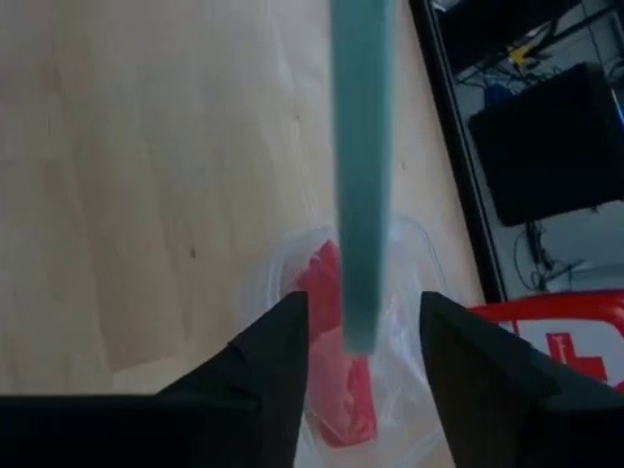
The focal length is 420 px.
which nearer the point at <518, 259> vs the point at <304, 254>: The point at <304, 254>
direct distance the point at <177, 251>–the point at <304, 254>: 3.9 in
3D distance between the point at <497, 147> and the point at <493, 272>: 70.9 in
dist the point at <518, 259> to the point at <34, 382>: 89.7 in
the point at <177, 251> depth estimate: 10.4 in
